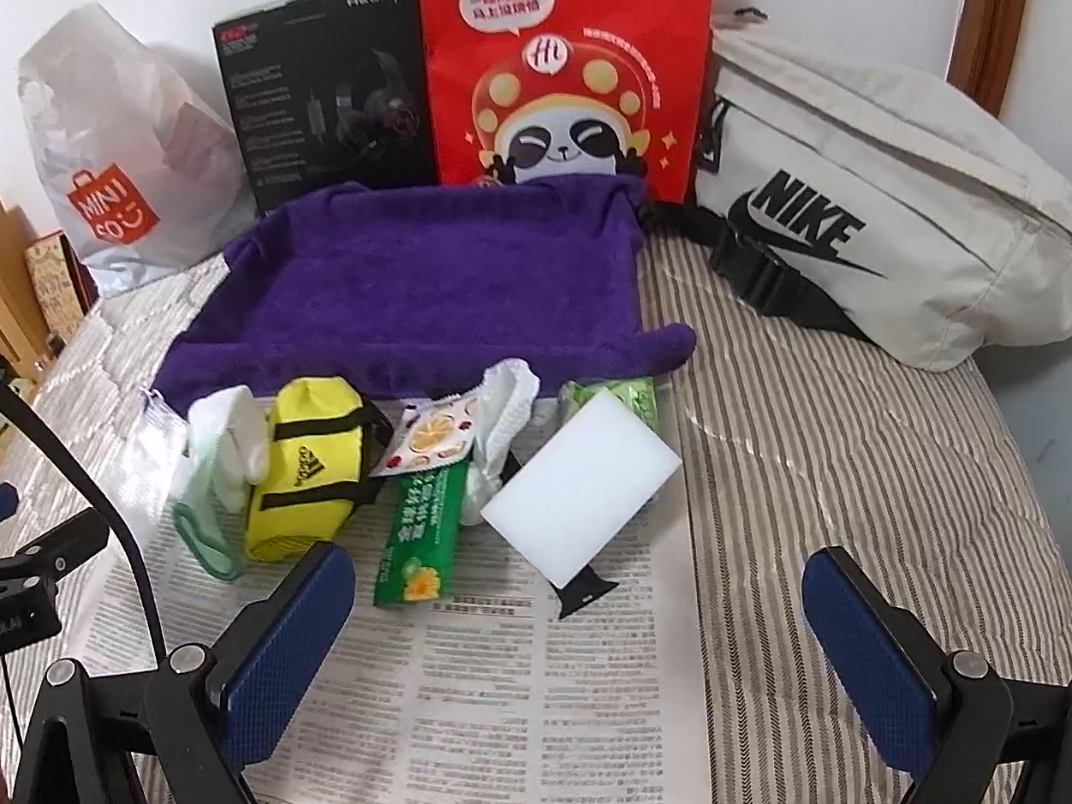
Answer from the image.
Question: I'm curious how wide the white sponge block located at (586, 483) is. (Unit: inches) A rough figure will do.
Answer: 2 in.

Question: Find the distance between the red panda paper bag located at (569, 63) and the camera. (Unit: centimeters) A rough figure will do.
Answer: 36 cm.

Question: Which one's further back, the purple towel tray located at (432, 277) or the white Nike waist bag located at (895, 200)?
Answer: The purple towel tray.

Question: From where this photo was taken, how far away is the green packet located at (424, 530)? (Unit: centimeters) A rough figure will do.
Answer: 24 cm.

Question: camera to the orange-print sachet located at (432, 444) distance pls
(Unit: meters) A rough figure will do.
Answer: 0.27 m.

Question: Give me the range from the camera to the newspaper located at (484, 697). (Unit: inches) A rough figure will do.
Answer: 8 in.

